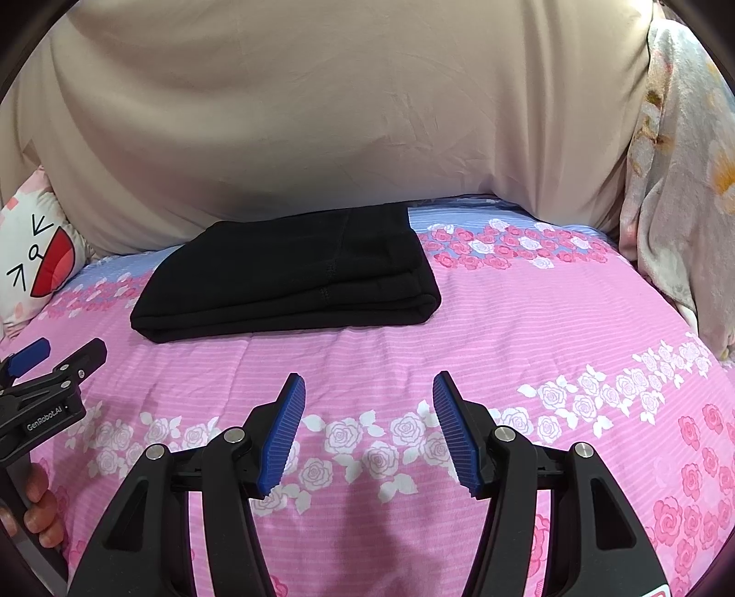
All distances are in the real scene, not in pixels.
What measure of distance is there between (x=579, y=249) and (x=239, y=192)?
22.15 inches

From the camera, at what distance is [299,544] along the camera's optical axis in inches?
3.89

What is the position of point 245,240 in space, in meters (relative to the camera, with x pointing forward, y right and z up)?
(0.264, -0.129, 0.071)

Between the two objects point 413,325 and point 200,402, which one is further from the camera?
point 413,325

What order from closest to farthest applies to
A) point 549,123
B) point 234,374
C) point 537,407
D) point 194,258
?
1. point 537,407
2. point 234,374
3. point 194,258
4. point 549,123

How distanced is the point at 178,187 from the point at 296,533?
0.52 m

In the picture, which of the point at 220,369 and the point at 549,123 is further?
the point at 549,123

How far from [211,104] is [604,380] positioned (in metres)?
0.56

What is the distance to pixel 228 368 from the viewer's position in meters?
0.20

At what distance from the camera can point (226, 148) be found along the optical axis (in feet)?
1.06

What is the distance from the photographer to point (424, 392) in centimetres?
18.0

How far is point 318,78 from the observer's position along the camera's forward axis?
27.2 centimetres

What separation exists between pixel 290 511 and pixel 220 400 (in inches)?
3.88

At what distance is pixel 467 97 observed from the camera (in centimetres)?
30.6

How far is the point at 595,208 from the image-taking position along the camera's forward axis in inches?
16.13

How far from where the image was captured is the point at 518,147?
366 millimetres

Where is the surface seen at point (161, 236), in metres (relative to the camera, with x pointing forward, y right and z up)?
(0.465, -0.447, 0.156)

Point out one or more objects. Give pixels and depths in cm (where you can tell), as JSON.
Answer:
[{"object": "pale floral blanket", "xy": [679, 183]}, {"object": "pants", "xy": [294, 279], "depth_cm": 21.4}]
